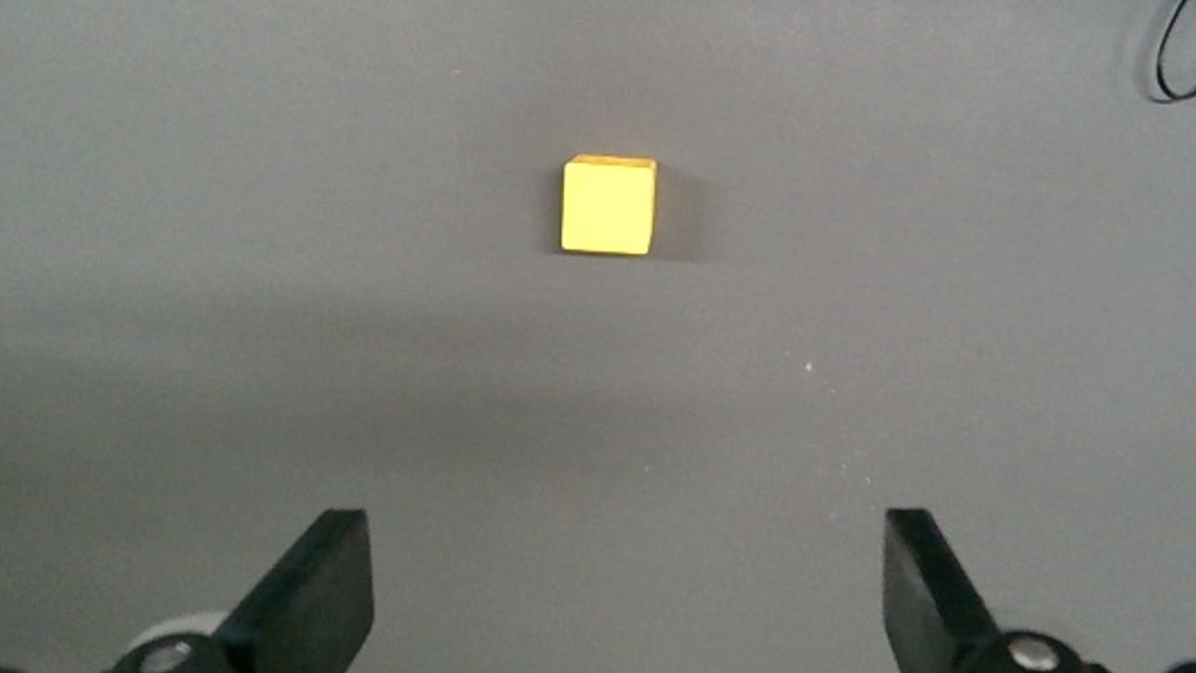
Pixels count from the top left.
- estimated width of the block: 5.1 cm
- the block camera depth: 49.6 cm
